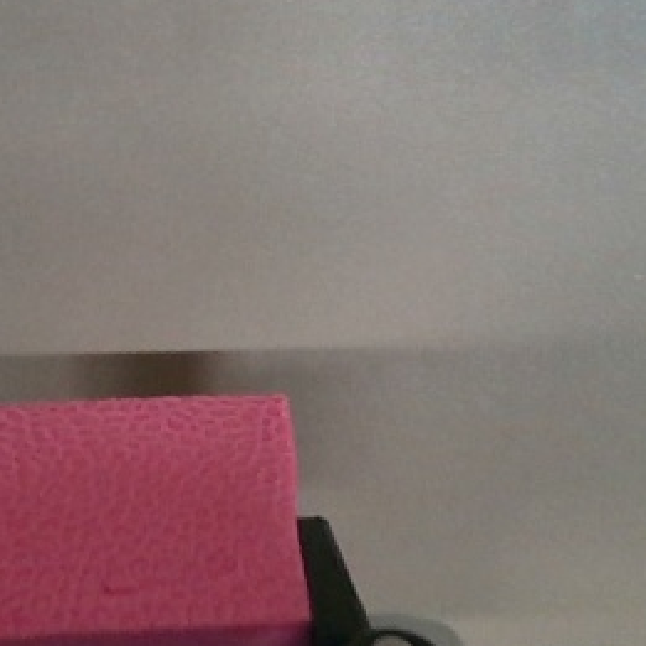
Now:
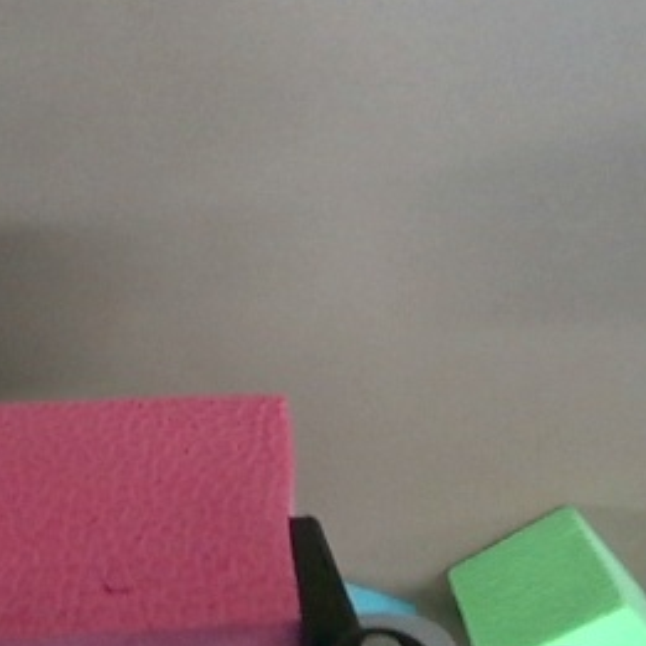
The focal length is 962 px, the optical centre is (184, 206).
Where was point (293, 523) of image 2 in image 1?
on the gripper
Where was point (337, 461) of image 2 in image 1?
out of view
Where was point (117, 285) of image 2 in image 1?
[432, 342]
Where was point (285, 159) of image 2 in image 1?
out of view
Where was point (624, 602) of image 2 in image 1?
out of view
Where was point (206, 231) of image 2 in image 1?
[617, 257]
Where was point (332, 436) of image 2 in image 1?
out of view
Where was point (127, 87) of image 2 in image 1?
out of view
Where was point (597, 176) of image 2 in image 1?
out of view
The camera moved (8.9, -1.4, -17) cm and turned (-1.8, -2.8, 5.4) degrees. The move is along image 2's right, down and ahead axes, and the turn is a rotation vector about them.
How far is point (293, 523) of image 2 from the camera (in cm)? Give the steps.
Same point in image 1: it moves with the camera, so can't triangulate
Depth by eye ≈ 15.0 cm
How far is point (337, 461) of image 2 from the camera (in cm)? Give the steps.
Same point in image 1: out of view, so can't triangulate
Depth by eye ≈ 39.0 cm
